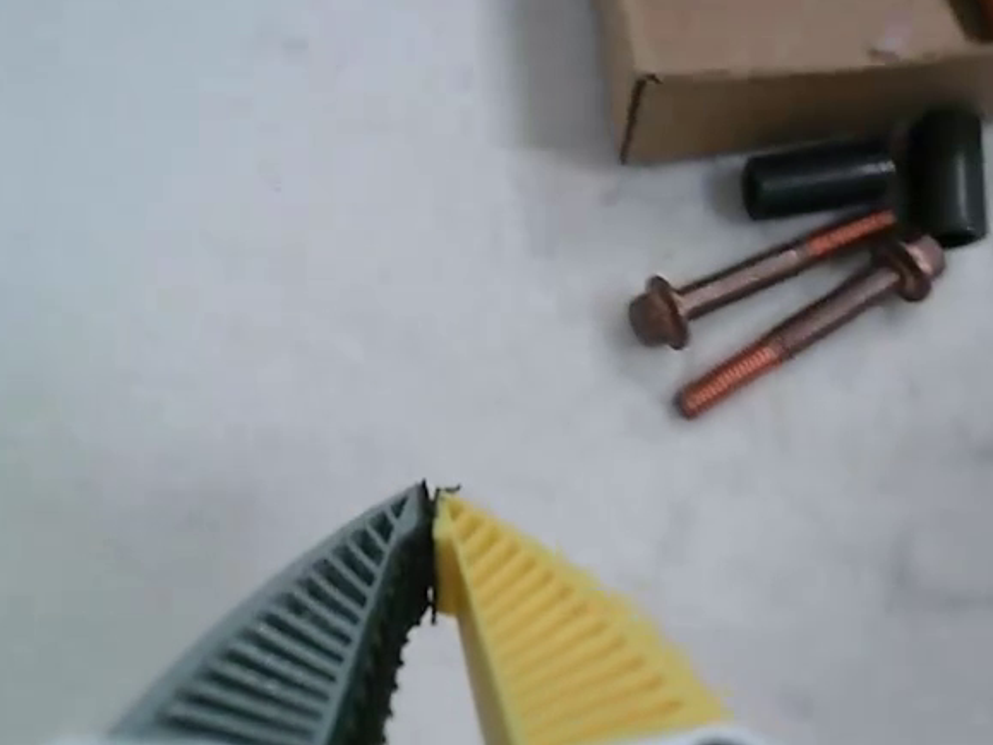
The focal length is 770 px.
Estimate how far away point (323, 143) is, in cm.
24.9
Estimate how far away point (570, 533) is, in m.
0.211
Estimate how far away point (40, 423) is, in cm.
22.2
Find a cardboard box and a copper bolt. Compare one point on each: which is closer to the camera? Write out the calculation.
Cardboard box: at (734, 50), depth ~ 25.5 cm
Copper bolt: at (906, 268), depth ~ 21.8 cm
Comparison: 21.8 < 25.5
Closer to the camera: copper bolt
